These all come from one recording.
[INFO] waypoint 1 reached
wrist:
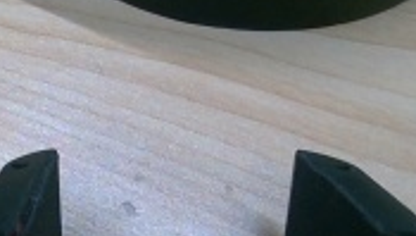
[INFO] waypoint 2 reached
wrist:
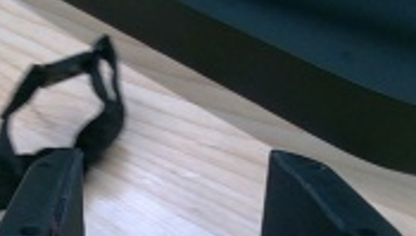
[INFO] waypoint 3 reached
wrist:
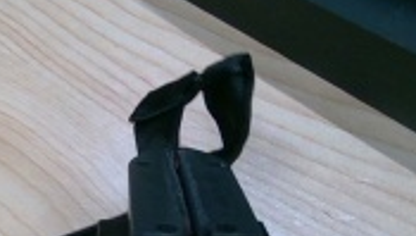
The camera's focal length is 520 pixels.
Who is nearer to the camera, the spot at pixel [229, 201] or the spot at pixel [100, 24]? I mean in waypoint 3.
The spot at pixel [229, 201]
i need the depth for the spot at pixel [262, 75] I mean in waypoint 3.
Approximately 0.197 m
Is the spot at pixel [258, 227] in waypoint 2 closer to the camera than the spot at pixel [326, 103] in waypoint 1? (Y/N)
N
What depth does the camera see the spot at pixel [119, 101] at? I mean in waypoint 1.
Approximately 0.128 m
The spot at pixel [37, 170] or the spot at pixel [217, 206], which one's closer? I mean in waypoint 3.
The spot at pixel [217, 206]
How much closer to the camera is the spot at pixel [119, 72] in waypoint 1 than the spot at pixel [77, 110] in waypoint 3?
0.052 m
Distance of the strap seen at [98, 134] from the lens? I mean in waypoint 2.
Approximately 0.165 m
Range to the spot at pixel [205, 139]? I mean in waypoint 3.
Approximately 0.179 m
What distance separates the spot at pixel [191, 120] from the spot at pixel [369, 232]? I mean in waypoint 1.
Approximately 0.063 m
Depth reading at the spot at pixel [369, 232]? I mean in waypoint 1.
Approximately 0.072 m
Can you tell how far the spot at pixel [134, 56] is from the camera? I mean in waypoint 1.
Approximately 0.137 m
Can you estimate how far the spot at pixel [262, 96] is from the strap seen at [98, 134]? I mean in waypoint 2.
Approximately 0.064 m
